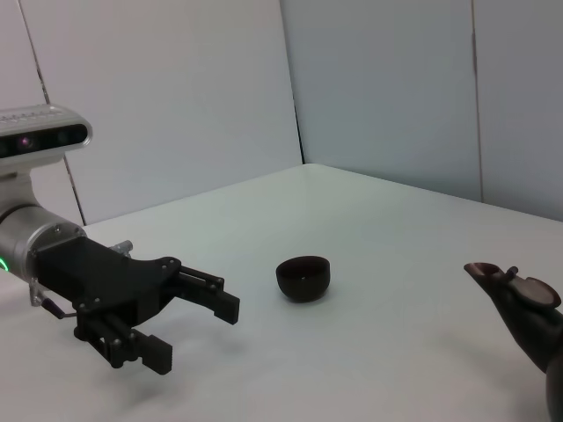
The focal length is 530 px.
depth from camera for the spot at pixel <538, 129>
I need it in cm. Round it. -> about 59cm
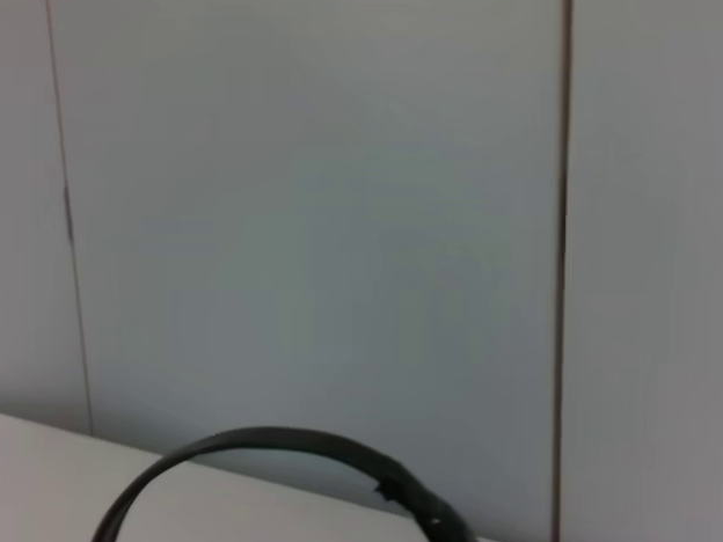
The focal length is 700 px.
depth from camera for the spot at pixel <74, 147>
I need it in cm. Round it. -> about 55cm
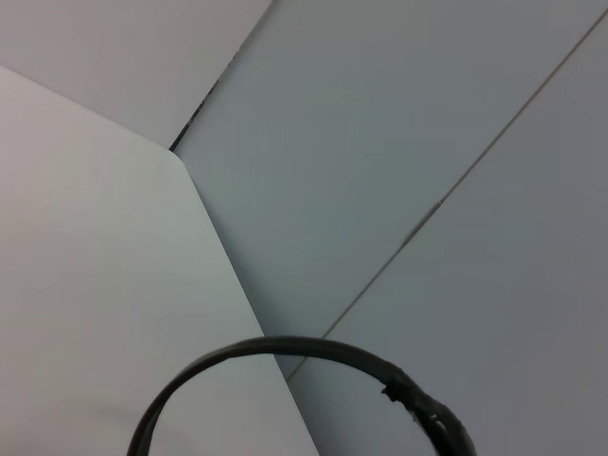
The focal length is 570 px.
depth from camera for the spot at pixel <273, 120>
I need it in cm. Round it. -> about 66cm
